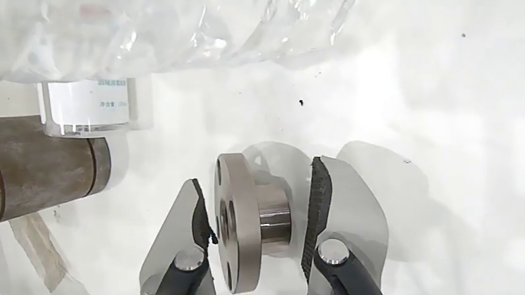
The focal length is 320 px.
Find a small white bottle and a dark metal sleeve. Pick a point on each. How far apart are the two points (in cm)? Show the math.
Small white bottle: at (95, 103), depth ≈ 14.7 cm
Dark metal sleeve: at (14, 165), depth ≈ 14.4 cm
Difference across the image ≈ 4.6 cm
Depth difference = 14.7 − 14.4 = 0.3 cm
Distance = √(difference across the image² + depth difference²) = √(4.6² + 0.3²) = 4.6 cm
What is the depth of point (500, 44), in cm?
10.0
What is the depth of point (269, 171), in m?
0.147
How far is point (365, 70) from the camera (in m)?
0.119
